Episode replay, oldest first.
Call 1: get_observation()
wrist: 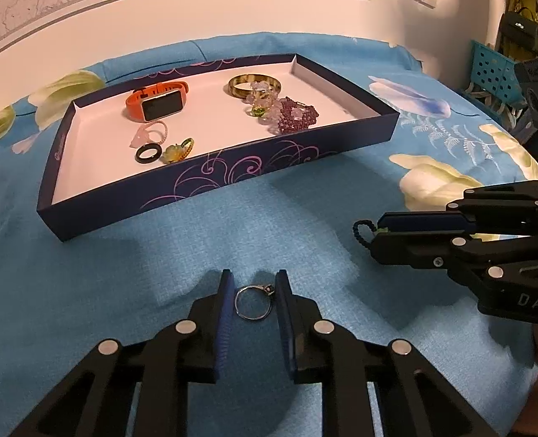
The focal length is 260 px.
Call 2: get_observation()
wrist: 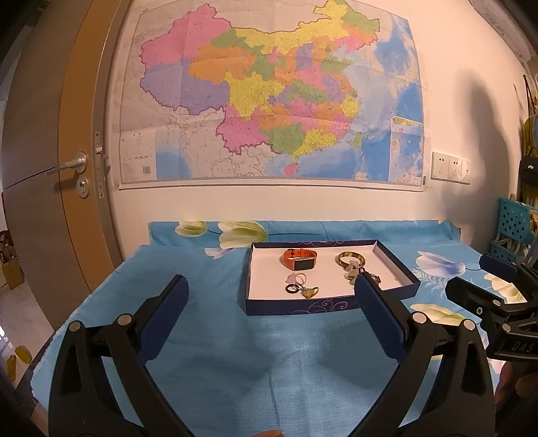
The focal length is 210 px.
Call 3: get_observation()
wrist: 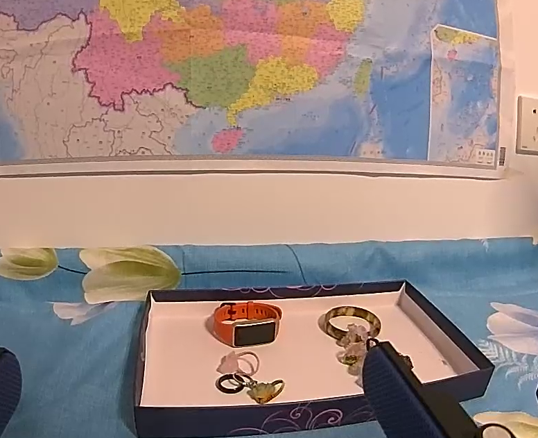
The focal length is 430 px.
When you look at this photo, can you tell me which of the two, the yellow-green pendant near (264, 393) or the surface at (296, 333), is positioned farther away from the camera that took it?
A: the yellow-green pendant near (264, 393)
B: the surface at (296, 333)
B
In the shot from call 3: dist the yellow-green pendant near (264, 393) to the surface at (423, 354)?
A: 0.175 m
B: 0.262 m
A
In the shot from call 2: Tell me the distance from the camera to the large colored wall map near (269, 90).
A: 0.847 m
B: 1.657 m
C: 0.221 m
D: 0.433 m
D
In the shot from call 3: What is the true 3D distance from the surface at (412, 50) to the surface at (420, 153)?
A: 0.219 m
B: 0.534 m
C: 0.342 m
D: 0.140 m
D
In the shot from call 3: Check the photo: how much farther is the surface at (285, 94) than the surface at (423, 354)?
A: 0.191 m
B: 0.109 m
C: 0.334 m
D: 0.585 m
B
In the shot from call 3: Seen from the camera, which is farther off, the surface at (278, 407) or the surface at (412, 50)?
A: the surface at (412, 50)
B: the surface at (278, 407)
A
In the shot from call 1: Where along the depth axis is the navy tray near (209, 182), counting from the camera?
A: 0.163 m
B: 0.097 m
A
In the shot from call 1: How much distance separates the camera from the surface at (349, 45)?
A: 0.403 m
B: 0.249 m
A
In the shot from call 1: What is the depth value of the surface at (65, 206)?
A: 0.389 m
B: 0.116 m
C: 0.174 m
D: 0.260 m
B
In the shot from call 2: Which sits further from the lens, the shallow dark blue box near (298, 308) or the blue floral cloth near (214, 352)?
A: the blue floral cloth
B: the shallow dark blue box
B
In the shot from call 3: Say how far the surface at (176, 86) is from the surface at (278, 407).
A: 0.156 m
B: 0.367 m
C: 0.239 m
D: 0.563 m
B
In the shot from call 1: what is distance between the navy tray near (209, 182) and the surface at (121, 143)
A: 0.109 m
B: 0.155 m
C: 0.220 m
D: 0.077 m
A
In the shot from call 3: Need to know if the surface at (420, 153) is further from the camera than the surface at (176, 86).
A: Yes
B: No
A
